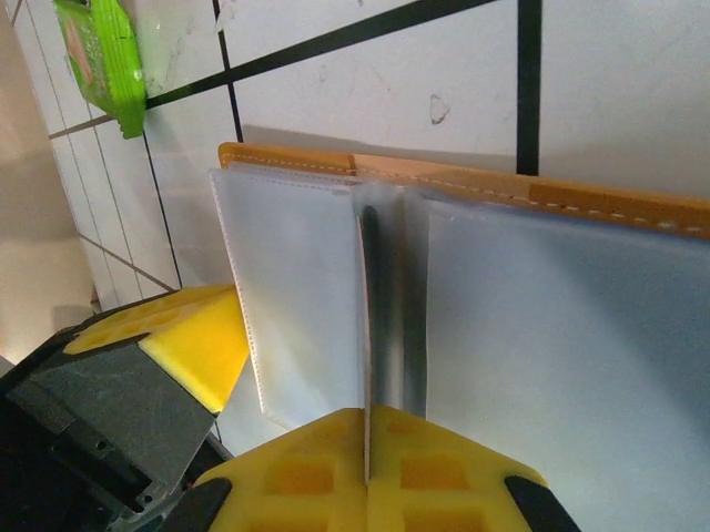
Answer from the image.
**Question:** Find the difference in distance from the camera, the spot at pixel column 261, row 441 versus the spot at pixel column 567, row 187. [centimeters] Answer in JSON.
**Answer:** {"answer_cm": 15.0}

**Question:** Find the difference in distance from the camera, the spot at pixel column 201, row 146 versus the spot at pixel column 385, row 379. [centimeters] Answer in JSON.
**Answer:** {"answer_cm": 5.9}

**Question:** Find the difference in distance from the camera, the spot at pixel column 246, row 44 versus the spot at pixel column 557, row 98. [centimeters] Answer in JSON.
**Answer:** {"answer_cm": 5.8}

**Question:** Find the distance between the spot at pixel column 104, row 266 and the camera. [centimeters] Answer in JSON.
**Answer:** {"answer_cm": 40.6}

